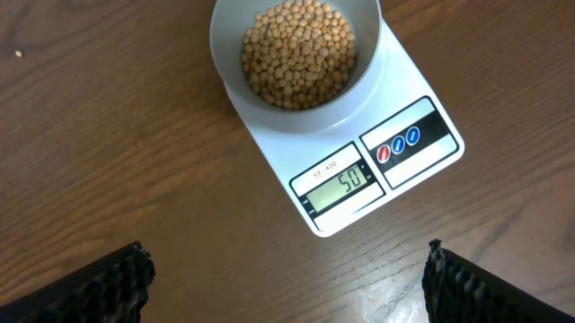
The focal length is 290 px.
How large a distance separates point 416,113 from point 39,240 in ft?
1.346

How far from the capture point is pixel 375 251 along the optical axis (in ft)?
0.877

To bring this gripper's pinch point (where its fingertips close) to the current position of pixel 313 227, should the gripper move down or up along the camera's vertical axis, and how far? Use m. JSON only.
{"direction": "down", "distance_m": 0.025}

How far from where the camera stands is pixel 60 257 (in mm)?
314

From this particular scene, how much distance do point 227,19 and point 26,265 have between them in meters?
0.345

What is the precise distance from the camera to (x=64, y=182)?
0.316m

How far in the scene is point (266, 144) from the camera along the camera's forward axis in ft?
0.861

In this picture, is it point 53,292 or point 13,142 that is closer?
point 53,292

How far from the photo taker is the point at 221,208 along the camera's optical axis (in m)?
0.290

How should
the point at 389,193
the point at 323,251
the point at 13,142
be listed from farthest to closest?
the point at 13,142 > the point at 323,251 > the point at 389,193

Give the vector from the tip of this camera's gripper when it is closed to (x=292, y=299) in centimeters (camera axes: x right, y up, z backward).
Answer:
(0.4, -9.7, -18.1)

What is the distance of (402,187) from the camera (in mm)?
253

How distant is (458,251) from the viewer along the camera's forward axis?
257mm

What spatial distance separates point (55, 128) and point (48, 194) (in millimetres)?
73

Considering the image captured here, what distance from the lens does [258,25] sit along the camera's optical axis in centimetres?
24.0

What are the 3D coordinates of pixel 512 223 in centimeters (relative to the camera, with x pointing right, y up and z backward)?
(19.4, -5.4, -25.2)

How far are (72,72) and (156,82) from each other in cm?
10.3

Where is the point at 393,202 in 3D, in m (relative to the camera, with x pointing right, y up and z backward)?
(0.095, -0.037, -0.266)

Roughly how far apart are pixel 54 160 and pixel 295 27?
0.974 ft

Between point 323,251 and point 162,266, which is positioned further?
point 162,266

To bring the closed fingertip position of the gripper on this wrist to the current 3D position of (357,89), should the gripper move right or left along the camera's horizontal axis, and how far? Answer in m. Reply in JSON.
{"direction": "right", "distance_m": 0.055}

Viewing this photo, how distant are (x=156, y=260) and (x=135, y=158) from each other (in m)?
0.108

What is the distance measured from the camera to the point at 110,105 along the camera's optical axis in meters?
0.311

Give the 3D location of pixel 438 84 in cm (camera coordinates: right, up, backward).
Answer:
(13.6, 7.0, -26.4)

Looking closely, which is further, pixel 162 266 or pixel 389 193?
pixel 162 266

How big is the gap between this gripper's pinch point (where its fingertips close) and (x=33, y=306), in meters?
0.063

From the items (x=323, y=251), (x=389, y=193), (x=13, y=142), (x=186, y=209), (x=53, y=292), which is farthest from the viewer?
(x=13, y=142)
